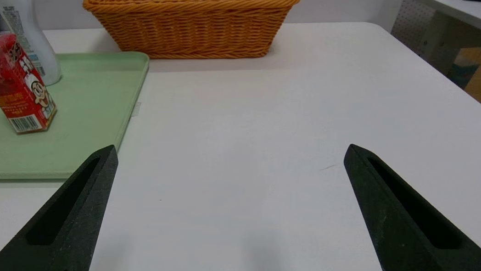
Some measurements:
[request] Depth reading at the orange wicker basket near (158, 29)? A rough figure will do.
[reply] 413 mm
